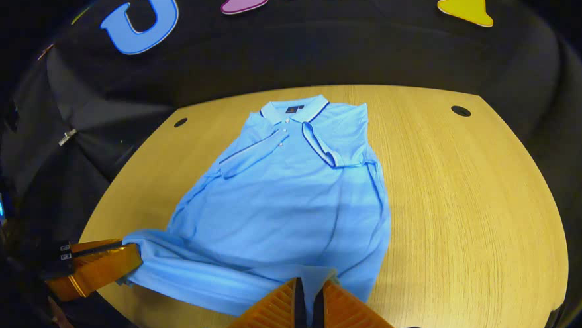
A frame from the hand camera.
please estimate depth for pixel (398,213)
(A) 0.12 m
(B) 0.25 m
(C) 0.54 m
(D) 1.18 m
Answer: B
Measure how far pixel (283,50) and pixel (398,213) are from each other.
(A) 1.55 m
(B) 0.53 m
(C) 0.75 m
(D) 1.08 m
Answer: B
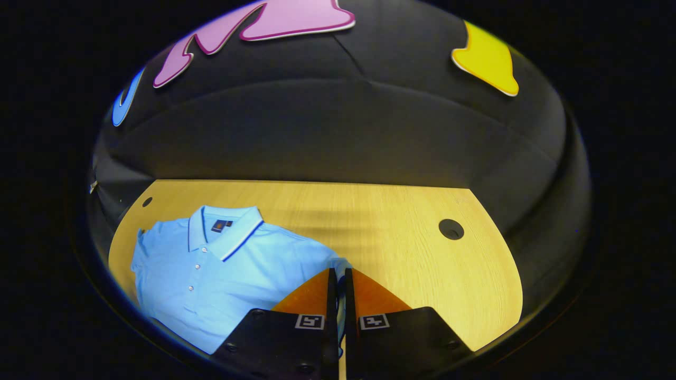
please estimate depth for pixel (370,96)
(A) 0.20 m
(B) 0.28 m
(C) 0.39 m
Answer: A
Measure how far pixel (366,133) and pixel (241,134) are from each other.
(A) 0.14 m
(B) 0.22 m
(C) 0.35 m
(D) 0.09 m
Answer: B
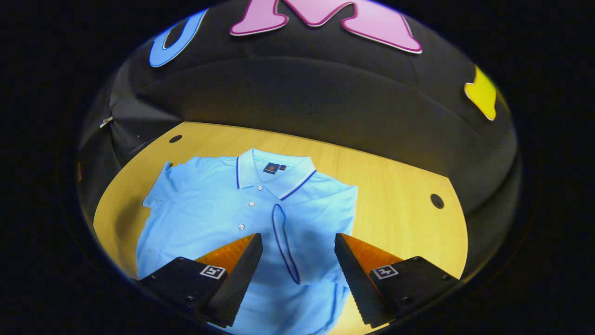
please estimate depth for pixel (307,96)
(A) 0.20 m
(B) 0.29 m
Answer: B
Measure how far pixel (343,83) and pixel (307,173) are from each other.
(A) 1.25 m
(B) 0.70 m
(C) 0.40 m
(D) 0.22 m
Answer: D
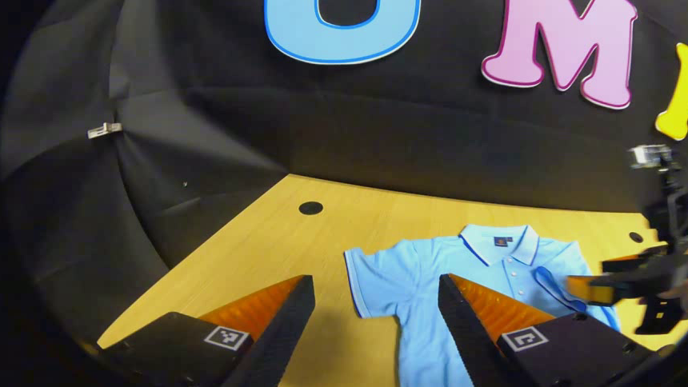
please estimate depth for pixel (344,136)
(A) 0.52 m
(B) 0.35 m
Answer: A
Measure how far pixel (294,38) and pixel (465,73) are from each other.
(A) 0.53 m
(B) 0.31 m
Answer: B
